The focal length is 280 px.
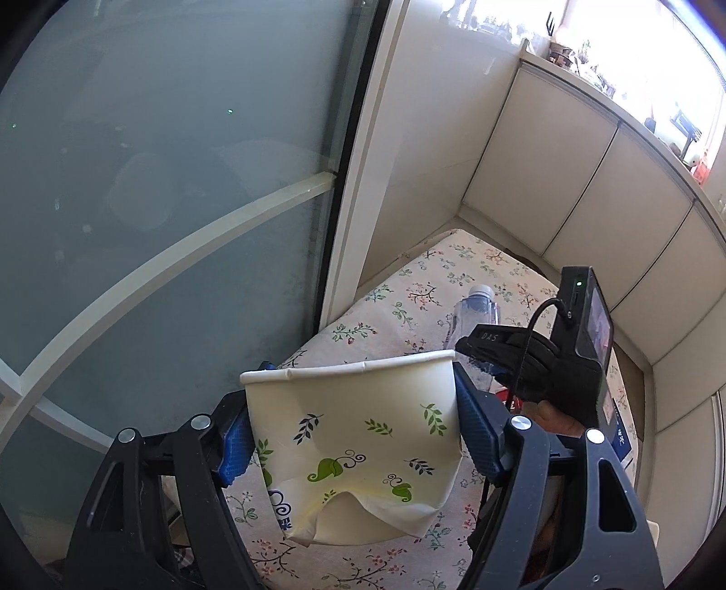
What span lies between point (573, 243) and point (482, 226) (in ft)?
1.301

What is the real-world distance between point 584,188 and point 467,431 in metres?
1.038

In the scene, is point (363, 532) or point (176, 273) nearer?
point (363, 532)

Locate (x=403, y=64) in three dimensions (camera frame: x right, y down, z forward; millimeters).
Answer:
(30, -172, 154)

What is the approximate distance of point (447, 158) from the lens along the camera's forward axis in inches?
26.18

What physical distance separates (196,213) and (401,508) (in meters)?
0.170

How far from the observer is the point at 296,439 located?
0.271 feet

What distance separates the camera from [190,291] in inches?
6.36

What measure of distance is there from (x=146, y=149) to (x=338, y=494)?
0.163m

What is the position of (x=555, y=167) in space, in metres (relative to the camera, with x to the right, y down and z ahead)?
(0.671, -0.450, 0.727)

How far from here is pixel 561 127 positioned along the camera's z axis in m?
0.632

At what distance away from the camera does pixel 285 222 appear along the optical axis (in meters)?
0.208

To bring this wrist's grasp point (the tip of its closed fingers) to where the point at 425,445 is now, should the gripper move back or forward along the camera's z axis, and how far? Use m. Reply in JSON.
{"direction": "back", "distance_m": 0.044}

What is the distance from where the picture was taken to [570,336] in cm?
14.3

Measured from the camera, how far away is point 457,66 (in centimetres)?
39.6

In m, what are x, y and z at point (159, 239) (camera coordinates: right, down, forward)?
(-0.106, -0.030, 0.116)

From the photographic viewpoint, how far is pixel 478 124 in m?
0.683

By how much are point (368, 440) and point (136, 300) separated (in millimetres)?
124

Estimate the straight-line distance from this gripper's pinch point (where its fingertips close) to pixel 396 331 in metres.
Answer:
0.221

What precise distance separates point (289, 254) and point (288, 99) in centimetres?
13.6

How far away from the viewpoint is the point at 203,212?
5.26 inches

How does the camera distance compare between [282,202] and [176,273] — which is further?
[282,202]

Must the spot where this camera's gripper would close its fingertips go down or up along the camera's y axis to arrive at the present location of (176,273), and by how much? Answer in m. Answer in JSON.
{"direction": "up", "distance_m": 0.047}

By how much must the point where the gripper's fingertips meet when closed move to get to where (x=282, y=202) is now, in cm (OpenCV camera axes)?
(-5.2, -9.6, 3.9)

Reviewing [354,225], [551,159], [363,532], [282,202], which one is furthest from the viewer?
[551,159]

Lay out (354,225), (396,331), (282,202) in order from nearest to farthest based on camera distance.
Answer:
(282,202) → (354,225) → (396,331)
